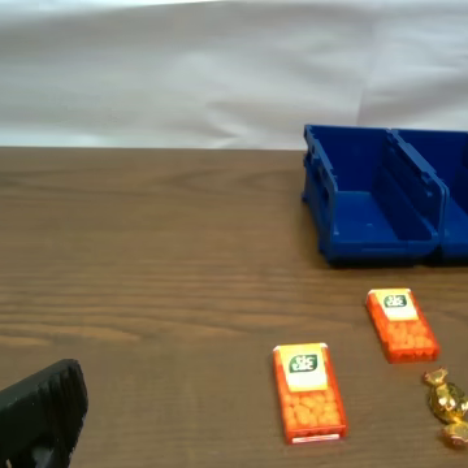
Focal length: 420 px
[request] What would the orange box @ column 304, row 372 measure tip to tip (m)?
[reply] 0.061 m.
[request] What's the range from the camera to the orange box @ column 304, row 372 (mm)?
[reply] 274 mm.
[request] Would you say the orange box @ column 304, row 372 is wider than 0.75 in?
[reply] Yes.
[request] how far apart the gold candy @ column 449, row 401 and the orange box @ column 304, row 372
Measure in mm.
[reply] 93 mm.
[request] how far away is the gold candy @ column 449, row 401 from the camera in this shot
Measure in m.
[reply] 0.266 m.
